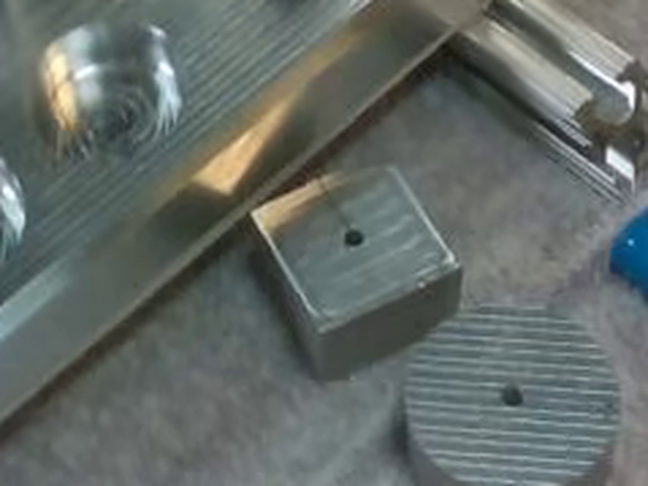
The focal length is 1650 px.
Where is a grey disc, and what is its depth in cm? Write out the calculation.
Pixel: (508, 386)
Endpoints: (408, 422), (616, 422)
Size in pixels = 616 − 408 = 208 px
True size ≈ 4.7 cm
Depth = focal length × true size ÷ size in pixels = 1650 × 4.7 ÷ 208 = 37.3 cm
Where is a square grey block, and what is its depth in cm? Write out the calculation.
Pixel: (370, 278)
Endpoints: (323, 177), (399, 348)
Size in pixels = √((399 − 323)² + (348 − 177)²) = 187 px
True size ≈ 4.7 cm
Depth = focal length × true size ÷ size in pixels = 1650 × 4.7 ÷ 187 = 41.5 cm
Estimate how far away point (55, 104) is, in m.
0.41
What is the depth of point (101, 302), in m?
0.40
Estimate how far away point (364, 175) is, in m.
0.41
